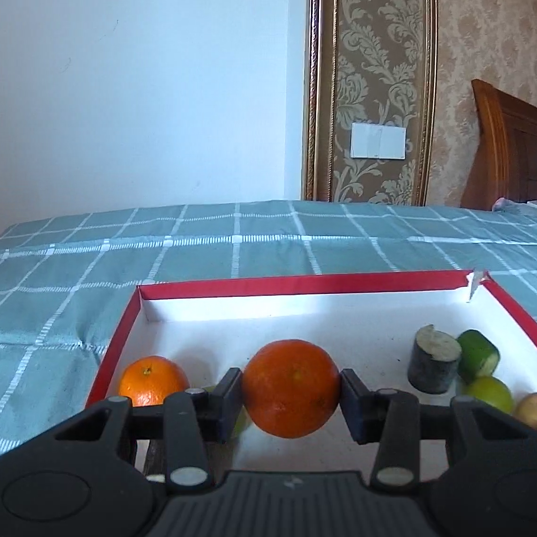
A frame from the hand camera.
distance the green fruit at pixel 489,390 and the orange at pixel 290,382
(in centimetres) 13.4 cm
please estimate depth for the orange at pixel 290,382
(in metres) 0.127 m
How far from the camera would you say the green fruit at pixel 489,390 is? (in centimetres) 18.2 cm
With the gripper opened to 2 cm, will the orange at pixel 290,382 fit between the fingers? no
